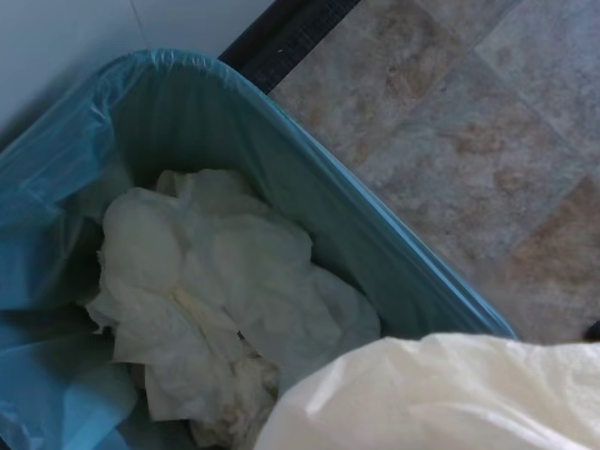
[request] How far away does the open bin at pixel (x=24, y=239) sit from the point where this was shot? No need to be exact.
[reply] 52 cm
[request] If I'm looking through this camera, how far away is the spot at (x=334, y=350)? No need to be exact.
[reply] 68 cm
